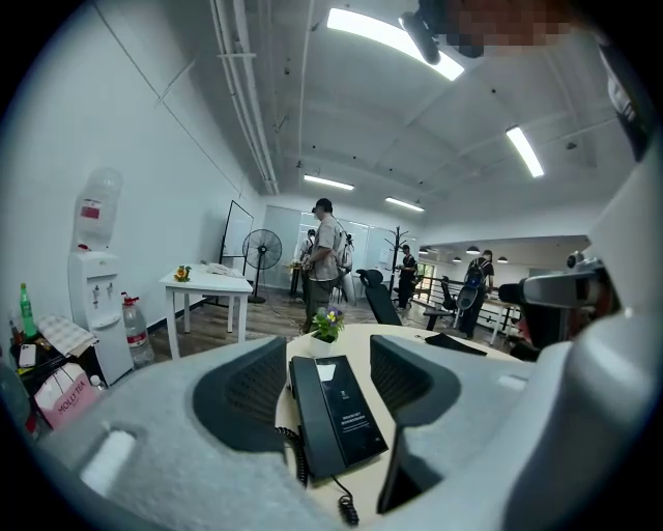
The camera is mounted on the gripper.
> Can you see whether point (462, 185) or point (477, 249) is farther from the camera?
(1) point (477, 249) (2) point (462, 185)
1
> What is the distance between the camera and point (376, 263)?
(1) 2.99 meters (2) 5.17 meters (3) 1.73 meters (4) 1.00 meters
2
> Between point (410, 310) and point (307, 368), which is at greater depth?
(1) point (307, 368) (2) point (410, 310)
2
